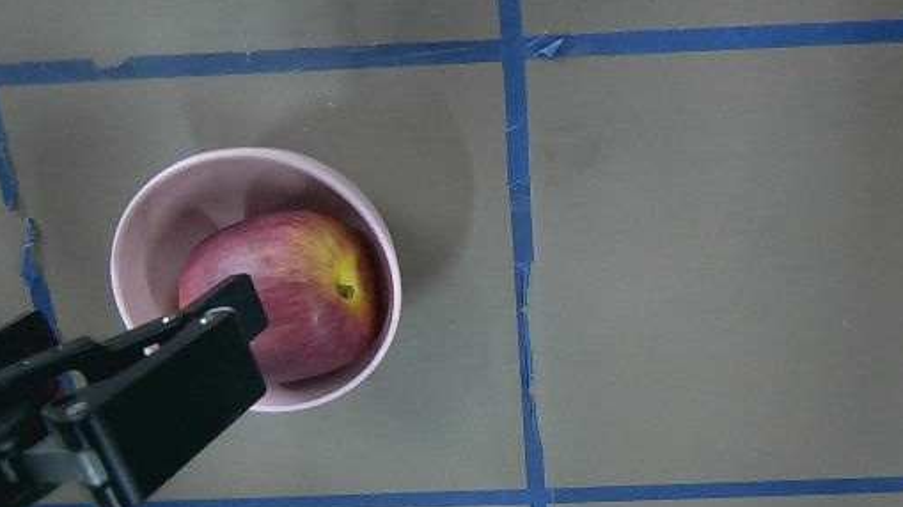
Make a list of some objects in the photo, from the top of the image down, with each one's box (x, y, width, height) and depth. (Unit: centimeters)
- pink bowl: [110, 147, 291, 264]; 36.4 cm
- red apple: [179, 209, 201, 174]; 34.5 cm

